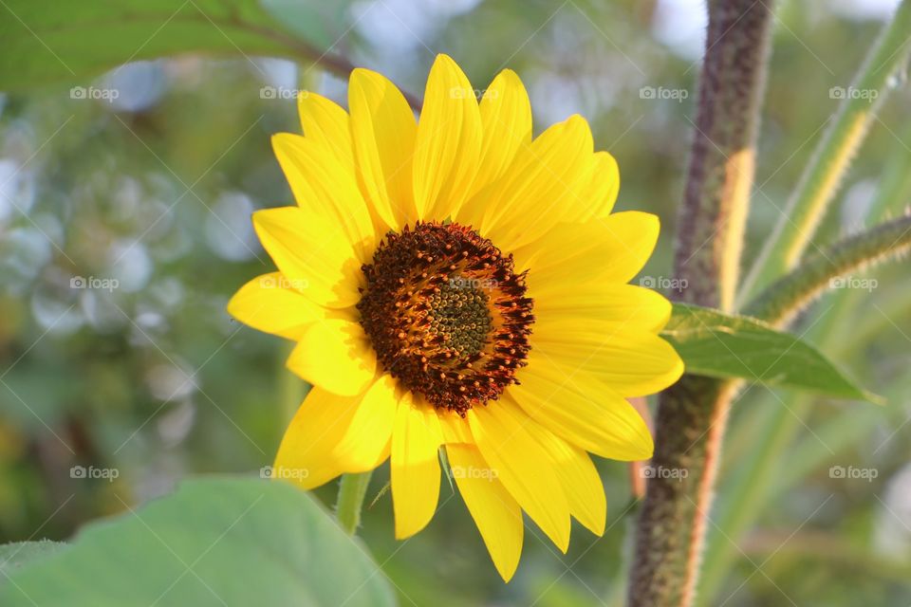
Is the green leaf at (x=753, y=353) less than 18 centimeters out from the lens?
no
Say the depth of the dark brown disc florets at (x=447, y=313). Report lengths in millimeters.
365 millimeters, roughly.
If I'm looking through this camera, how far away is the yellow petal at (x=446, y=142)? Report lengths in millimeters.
Close to 327 millimeters.
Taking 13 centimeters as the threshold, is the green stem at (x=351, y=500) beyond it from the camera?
yes
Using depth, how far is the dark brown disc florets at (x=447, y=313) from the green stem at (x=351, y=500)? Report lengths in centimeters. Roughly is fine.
Just about 8 centimeters.
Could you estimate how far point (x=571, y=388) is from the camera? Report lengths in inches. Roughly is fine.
Its depth is about 13 inches.
